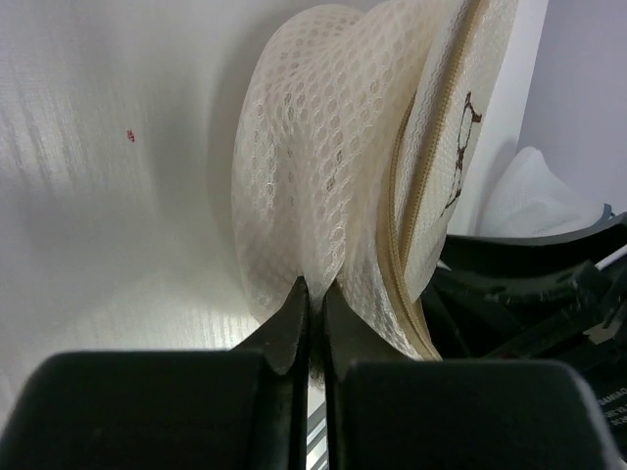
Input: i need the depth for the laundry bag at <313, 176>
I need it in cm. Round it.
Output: Roughly 12 centimetres from the viewpoint.
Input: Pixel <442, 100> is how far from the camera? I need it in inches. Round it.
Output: Around 5 inches.
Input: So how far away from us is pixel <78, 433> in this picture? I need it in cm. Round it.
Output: It's 3 centimetres away.
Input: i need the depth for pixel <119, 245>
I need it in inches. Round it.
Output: It's 5 inches away.
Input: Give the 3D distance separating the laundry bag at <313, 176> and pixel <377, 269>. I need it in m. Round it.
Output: Best guess: 0.04 metres.
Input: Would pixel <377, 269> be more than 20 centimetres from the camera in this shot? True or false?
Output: false
